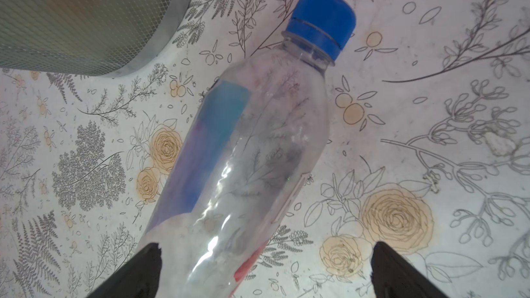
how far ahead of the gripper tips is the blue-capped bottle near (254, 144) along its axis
0.9 inches.
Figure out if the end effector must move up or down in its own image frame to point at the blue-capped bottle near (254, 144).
Up.
